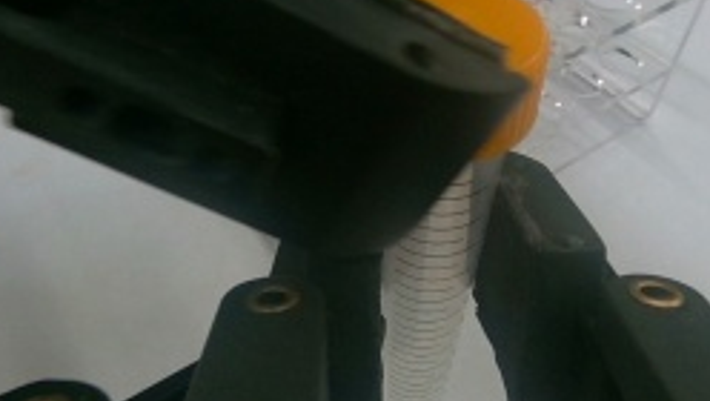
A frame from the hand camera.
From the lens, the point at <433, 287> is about 94 millimeters away.
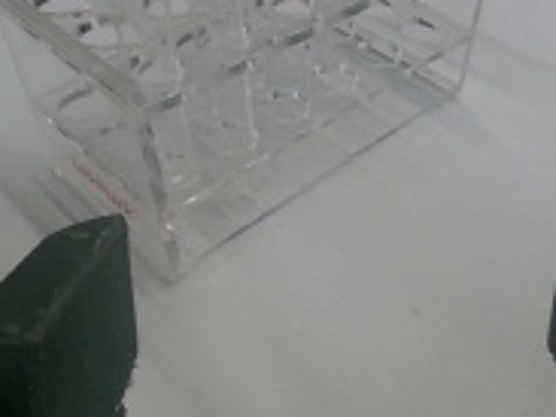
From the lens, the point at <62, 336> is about 75 millimeters away.
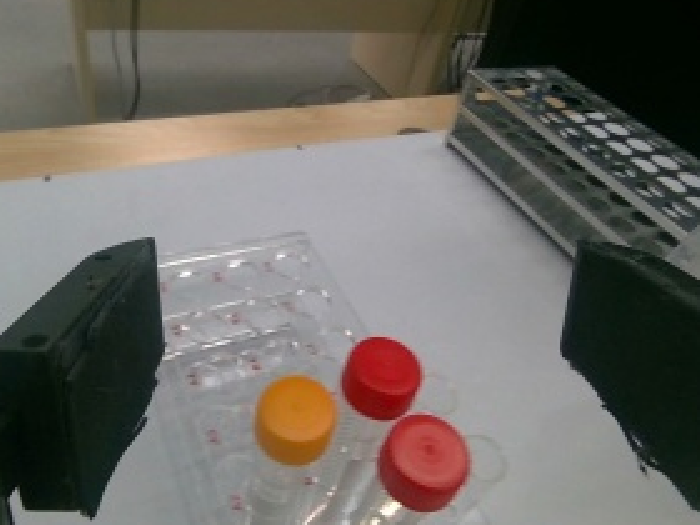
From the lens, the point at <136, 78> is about 1425 millimeters away.
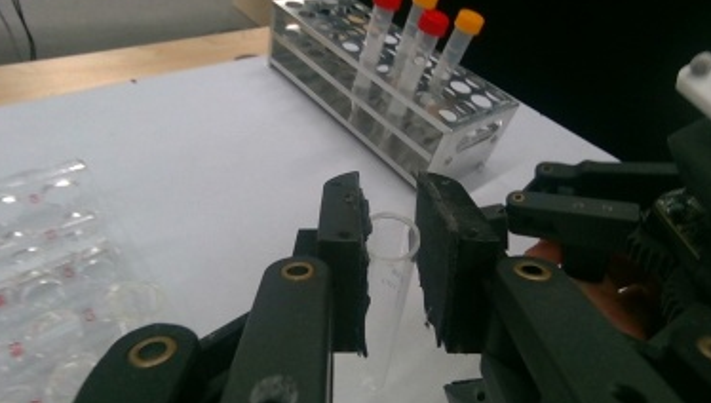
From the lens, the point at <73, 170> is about 206 millimeters away.
